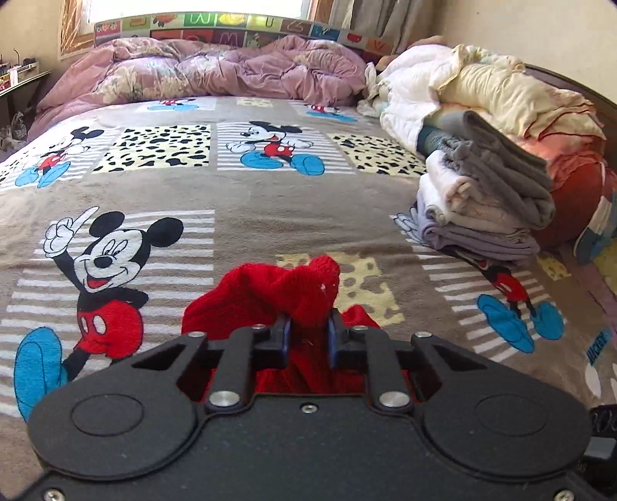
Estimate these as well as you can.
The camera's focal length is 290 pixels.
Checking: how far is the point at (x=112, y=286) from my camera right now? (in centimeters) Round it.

29 centimeters

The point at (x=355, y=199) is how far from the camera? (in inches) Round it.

21 inches

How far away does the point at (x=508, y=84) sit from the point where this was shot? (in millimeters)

527 millimeters

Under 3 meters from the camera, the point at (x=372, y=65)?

Yes

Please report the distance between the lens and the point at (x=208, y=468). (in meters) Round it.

0.04 meters

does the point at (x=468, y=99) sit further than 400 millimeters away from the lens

Yes

